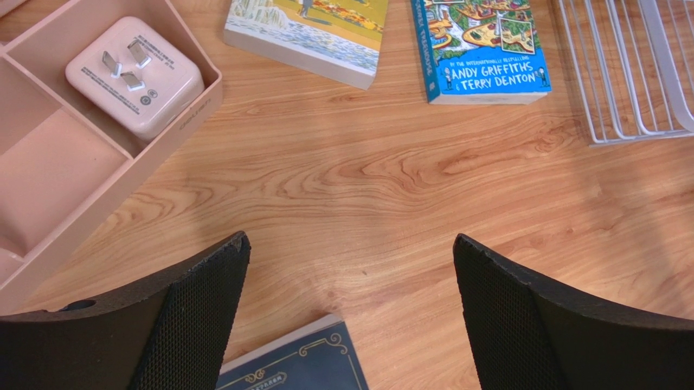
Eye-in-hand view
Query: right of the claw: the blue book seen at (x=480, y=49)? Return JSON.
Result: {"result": true}
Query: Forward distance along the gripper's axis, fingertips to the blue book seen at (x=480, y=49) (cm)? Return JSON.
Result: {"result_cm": 25.9}
